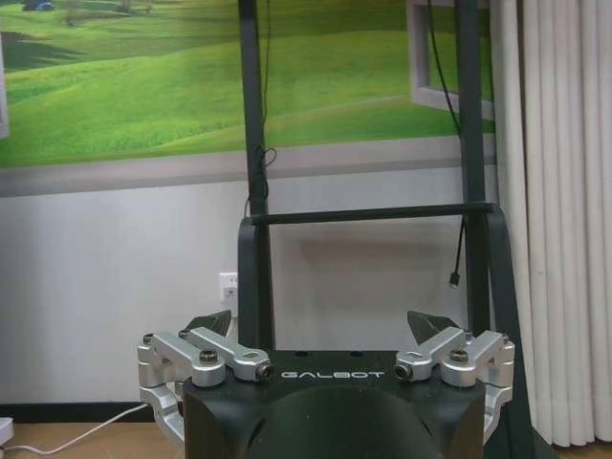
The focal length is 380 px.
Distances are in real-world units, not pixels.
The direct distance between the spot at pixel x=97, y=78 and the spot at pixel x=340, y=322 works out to 98.6 centimetres.
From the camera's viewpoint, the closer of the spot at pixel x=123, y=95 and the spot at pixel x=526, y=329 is the spot at pixel x=526, y=329.
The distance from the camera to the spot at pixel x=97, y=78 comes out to 106.9 centimetres.
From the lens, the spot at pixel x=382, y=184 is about 102.4 centimetres away.
